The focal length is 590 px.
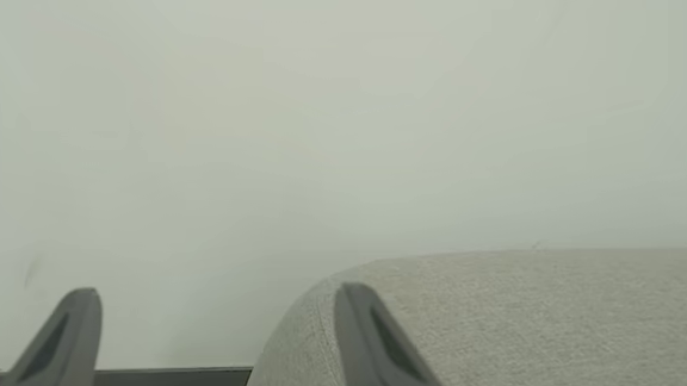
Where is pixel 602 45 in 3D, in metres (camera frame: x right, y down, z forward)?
(0.251, -0.139, 0.717)

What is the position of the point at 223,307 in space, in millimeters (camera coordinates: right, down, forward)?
(-146, 140, 731)

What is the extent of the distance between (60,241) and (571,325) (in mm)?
524

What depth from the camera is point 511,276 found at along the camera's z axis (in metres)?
0.413

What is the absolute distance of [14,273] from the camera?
0.633 m

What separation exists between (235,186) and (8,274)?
289 millimetres

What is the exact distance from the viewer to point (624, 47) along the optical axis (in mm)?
723

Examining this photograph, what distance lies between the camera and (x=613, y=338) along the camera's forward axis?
34.7cm

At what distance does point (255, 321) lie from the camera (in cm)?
75.1

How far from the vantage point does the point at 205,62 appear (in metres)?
0.612

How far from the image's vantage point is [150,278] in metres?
0.686

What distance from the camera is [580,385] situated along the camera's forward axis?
12.14 inches

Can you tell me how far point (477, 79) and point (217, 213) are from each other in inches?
11.85

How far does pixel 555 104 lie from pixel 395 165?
0.565 feet

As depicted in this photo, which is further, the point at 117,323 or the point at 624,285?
the point at 117,323

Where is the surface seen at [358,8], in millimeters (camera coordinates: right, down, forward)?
(8, -170, 633)

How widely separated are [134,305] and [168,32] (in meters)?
0.317

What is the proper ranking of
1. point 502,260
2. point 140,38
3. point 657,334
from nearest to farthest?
point 657,334, point 502,260, point 140,38

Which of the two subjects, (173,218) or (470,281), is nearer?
(470,281)

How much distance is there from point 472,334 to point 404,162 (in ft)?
1.254

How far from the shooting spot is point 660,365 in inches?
12.79

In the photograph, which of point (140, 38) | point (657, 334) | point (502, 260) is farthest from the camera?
point (140, 38)
